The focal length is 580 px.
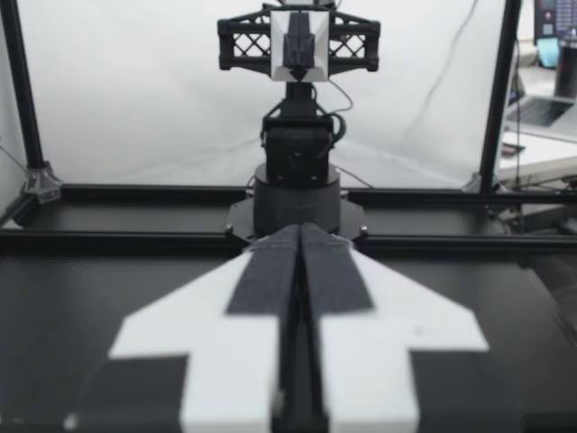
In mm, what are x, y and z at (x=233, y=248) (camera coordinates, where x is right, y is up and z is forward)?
(-97, -47, 760)

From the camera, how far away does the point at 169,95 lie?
88.4cm

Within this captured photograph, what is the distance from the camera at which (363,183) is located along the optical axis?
3.122ft

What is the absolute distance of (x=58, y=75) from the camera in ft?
2.821

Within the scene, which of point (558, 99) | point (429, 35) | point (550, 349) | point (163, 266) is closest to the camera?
point (550, 349)

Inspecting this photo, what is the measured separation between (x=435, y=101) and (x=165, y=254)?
0.472 meters

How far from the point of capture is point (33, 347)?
578mm

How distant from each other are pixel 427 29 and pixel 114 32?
1.515ft

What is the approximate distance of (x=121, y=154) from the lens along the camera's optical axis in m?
0.919

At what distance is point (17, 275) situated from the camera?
69.7 centimetres

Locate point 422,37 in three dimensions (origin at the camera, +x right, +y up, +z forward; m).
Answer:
(0.173, 0.263, 0.859)

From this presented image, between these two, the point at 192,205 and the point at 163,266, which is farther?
the point at 192,205

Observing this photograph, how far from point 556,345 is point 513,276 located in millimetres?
129

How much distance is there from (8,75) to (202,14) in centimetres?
29.0

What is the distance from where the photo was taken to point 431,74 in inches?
34.70

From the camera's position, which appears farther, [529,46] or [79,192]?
[529,46]

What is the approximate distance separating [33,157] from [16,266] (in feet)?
0.706

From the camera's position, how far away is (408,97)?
0.898 metres

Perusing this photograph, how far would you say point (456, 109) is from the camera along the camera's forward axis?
0.903 meters

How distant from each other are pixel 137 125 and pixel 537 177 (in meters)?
0.697

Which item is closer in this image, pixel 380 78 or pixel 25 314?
pixel 25 314

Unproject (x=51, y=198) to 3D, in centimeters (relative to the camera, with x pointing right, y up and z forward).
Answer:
(-38.7, 2.2, 87.5)

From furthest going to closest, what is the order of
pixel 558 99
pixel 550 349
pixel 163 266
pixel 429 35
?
1. pixel 558 99
2. pixel 429 35
3. pixel 163 266
4. pixel 550 349
